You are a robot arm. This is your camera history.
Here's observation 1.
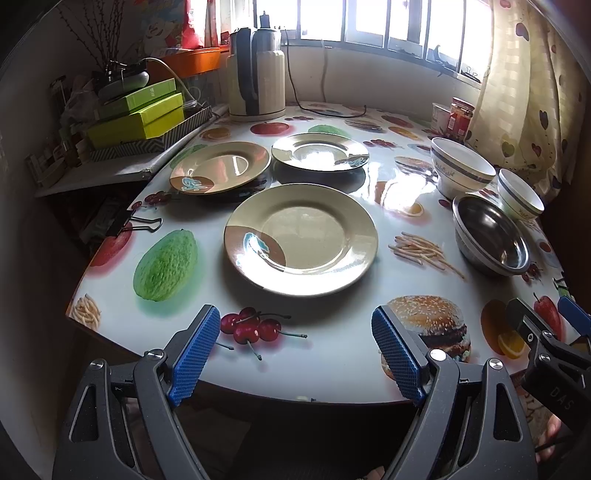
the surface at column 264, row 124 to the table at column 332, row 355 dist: 47.1 centimetres
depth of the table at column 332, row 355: 15.1 centimetres
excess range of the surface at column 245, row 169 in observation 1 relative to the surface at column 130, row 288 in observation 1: 11.7 centimetres
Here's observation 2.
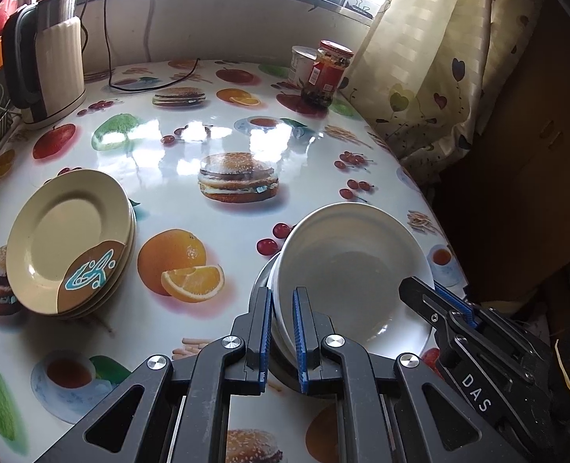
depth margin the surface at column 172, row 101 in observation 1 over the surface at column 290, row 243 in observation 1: 18.2 centimetres
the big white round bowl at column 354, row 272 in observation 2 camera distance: 16.0 centimetres
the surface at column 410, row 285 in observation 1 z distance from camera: 18.8 centimetres
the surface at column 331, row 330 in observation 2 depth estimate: 8.5 centimetres
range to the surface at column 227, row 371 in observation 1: 14.2 centimetres
